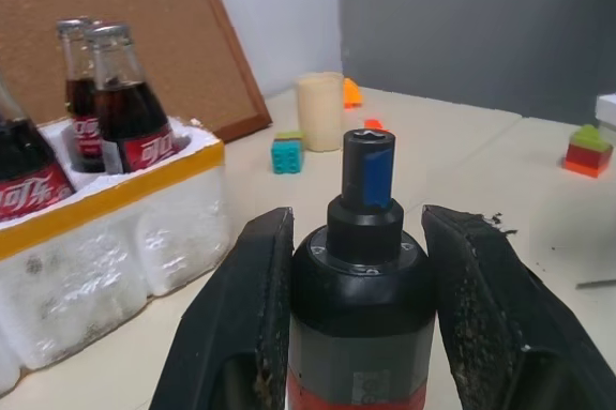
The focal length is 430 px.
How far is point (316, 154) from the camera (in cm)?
52.9
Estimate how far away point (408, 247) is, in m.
0.09
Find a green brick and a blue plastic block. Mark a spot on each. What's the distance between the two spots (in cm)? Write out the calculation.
Green brick: pixel (586, 138), depth: about 41.6 cm
Blue plastic block: pixel (286, 151), depth: about 47.1 cm
Offset in the image plane: about 30.2 cm
Depth offset = 47.1 - 41.6 = 5.5 cm
Straight-line distance = sqrt(offset in the image plane^2 + depth offset^2) = sqrt(30.2^2 + 5.5^2) = 30.7 cm
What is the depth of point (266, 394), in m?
0.06
